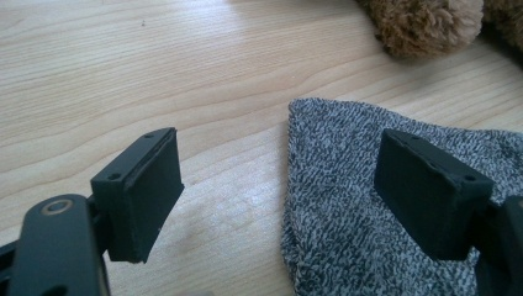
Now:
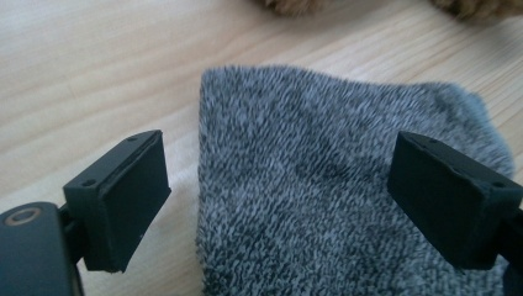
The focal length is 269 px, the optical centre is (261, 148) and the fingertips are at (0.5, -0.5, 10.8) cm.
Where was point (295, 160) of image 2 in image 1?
[370, 185]
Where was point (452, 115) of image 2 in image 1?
[518, 162]
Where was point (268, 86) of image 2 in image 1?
[349, 118]
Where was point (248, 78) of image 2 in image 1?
[332, 109]
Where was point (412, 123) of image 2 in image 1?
[479, 165]
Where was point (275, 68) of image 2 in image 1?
[355, 103]
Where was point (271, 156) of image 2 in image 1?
[350, 178]
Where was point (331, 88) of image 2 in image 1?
[403, 125]
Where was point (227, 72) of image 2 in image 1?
[314, 102]
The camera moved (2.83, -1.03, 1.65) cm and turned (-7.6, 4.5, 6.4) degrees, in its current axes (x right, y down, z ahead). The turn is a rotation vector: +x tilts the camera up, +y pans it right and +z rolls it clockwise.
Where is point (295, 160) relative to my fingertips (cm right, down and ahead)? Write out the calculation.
In image 1: (370, 185)
Lens distortion: small
With the camera's turn undone = (370, 185) rotated by (7.6, -4.5, -6.4) degrees = (347, 138)
Shift in x = 347 - 295 = 52 px
Pixels from centre = 347 - 261 = 86 px
Depth = (focal length × move right - pixels from centre × move ahead) / shift = (269 × 2.83 - 86 × 1.65) / 52 = (761.27 - 141.9) / 52 = 619.37 / 52 = 11.9 cm
Right of the camera = (x - centre x) × depth / focal length = (295 - 261) × 11.9 / 269 = 1.5 cm
Down from the camera = (y - centre y) × depth / focal length = (160 - 148) × 11.9 / 269 = 0.5 cm
From the fingertips = (right, down, depth) - fingertips = (1.5, 0.5, 11.9) - (0.5, -0.5, 10.8) = (1.0, 1.0, 1.1) cm
Is that point where the fingertips would close? maybe
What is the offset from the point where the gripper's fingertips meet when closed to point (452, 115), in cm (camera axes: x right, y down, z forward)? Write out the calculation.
In image 1: (518, 162)
Lens distortion: small
With the camera's turn undone = (518, 162) rotated by (7.6, -4.5, -6.4) degrees = (480, 101)
Shift in x = 480 - 452 = 28 px
Pixels from centre = 480 - 261 = 219 px
Depth = (focal length × move right - pixels from centre × move ahead) / shift = (269 × 2.83 - 219 × 1.65) / 28 = (761.27 - 361.35) / 28 = 399.92 / 28 = 14.3 cm
Right of the camera ≈ 10.3 cm
Down from the camera ≈ -1.8 cm
From the fingertips = (right, down, depth) - fingertips = (10.3, -1.8, 14.3) - (0.5, -0.5, 10.8) = (9.8, -1.3, 3.5) cm
Is that point where the fingertips would close? no
